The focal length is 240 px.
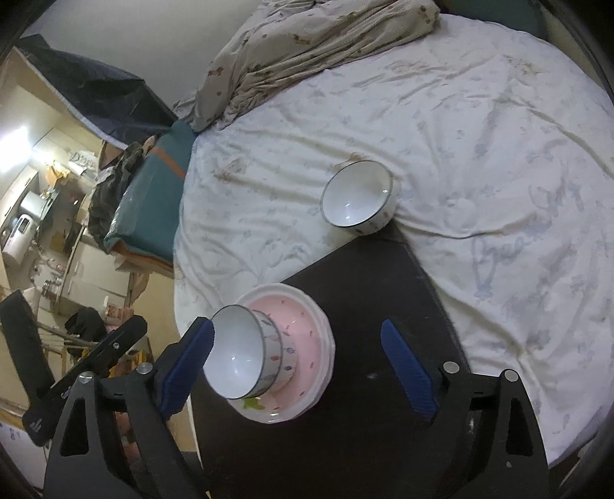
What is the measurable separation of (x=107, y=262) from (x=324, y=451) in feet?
9.456

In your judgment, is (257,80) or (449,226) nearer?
(449,226)

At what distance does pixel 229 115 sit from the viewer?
0.940 metres

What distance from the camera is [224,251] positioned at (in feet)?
1.698

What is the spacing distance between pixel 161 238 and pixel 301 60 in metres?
0.792

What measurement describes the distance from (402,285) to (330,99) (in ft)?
1.666

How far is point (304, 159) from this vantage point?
0.480 metres

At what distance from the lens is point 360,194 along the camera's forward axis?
36.5 centimetres

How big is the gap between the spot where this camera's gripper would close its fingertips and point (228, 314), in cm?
15.6

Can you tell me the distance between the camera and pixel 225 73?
2.614ft

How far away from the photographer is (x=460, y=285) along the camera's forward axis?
0.741 ft

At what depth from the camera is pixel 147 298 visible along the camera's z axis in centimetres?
183.0

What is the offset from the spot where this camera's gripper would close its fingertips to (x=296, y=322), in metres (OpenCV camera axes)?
(-0.002, 0.056, 0.191)

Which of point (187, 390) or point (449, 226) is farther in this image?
point (449, 226)

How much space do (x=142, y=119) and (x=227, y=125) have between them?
1.389 feet

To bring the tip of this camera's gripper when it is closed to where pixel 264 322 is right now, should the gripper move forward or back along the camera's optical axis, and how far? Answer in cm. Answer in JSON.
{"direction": "forward", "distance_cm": 12.2}

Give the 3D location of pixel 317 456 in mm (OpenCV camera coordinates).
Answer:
(27, 271, 232)

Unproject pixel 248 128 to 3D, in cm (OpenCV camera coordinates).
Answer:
(-17.8, -46.8, 76.6)

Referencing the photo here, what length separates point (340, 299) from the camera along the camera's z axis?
32.1cm

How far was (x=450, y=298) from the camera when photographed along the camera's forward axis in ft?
0.762

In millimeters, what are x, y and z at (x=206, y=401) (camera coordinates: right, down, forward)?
(-177, 284, 373)

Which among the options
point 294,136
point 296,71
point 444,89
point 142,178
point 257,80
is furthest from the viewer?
point 257,80

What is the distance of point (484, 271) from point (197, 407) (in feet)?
1.767

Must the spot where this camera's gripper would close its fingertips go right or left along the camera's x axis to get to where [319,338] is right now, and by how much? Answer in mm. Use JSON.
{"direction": "right", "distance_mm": 26}

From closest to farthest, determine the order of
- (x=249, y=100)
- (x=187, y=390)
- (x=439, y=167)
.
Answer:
(x=187, y=390), (x=439, y=167), (x=249, y=100)

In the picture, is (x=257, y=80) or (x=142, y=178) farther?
(x=257, y=80)

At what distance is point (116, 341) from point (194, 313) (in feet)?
1.273
